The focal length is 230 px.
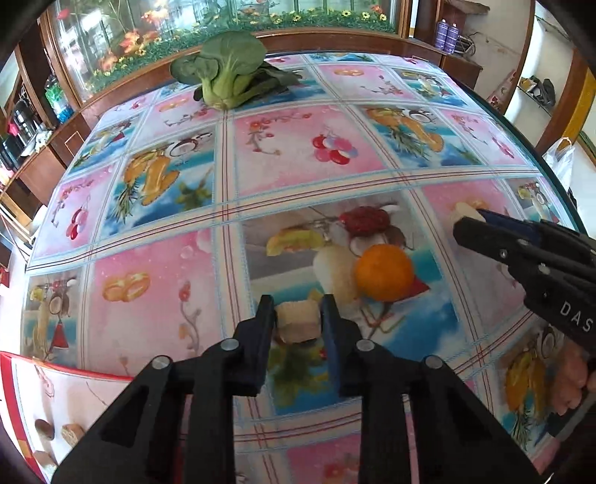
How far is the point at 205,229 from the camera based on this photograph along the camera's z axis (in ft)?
0.505

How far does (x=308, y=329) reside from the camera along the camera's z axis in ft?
0.362

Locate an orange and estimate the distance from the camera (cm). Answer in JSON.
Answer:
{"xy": [384, 273], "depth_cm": 10.9}

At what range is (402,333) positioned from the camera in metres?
0.115

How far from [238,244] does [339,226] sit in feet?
0.221

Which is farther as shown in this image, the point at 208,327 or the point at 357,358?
the point at 208,327

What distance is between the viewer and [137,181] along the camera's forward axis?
0.187 m

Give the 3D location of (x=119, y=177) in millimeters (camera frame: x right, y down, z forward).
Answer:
(-201, -77, 195)

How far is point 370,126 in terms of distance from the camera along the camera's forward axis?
0.687 ft

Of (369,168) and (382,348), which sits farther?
(369,168)

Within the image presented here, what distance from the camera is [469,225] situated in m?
0.104

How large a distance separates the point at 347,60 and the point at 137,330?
486 millimetres

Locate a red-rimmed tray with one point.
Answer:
(14, 416)

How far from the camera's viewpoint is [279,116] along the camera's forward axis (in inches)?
8.78

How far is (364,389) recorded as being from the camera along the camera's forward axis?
2.44 inches

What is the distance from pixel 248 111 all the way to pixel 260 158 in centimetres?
9.9

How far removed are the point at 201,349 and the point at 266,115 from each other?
23.3 centimetres

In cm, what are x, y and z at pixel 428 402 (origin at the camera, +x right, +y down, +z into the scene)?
(4.2, 4.9, 5.0)
